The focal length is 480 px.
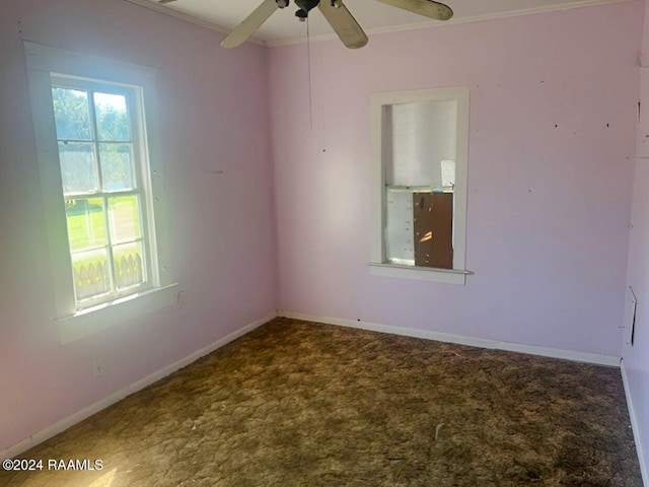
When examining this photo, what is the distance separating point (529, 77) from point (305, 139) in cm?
189

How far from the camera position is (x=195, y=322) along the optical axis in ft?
12.2

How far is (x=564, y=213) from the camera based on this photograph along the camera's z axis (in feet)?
11.4

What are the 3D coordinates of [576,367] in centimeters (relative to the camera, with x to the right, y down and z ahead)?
(182, 90, 344)

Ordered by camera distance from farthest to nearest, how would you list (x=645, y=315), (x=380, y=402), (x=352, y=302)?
(x=352, y=302) > (x=380, y=402) > (x=645, y=315)

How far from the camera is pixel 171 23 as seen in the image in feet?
11.0

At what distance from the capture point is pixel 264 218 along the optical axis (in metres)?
4.46

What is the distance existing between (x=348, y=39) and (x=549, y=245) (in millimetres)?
2300

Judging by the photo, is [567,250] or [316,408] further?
[567,250]

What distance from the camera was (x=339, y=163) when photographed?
4215 mm

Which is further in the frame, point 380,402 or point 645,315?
point 380,402

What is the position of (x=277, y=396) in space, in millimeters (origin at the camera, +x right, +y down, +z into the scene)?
(-308, 998, 3119)

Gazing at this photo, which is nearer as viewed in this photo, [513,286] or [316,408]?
[316,408]

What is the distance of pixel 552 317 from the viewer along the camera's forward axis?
3602 millimetres

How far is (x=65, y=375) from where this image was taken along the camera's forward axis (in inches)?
109

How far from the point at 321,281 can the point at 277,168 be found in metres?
1.14

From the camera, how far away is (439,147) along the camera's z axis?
3859mm

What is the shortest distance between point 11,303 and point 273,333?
2194 mm

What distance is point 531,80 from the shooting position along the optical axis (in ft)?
11.2

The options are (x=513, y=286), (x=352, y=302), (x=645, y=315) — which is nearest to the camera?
(x=645, y=315)

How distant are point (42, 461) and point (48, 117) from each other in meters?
1.82

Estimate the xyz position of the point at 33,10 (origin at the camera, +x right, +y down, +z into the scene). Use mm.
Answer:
(-1532, -1228, 2516)

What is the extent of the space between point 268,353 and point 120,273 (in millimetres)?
1315
